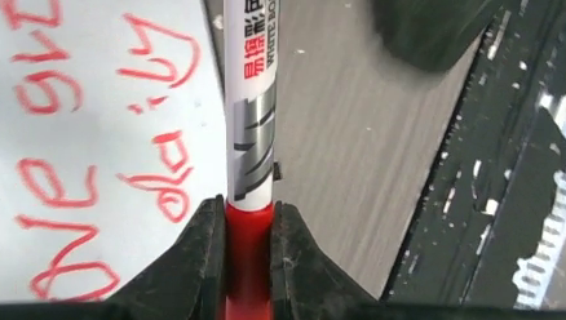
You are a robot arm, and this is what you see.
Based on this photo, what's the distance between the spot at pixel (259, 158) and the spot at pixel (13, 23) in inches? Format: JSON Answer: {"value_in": 7.2}
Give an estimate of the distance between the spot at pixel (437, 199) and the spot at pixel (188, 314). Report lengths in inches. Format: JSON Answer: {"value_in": 15.5}
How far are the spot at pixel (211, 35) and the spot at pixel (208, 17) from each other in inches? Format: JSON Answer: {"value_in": 0.5}
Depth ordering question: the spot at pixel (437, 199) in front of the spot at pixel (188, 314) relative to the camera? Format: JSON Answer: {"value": false}
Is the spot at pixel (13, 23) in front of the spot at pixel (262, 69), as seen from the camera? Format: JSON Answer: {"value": false}
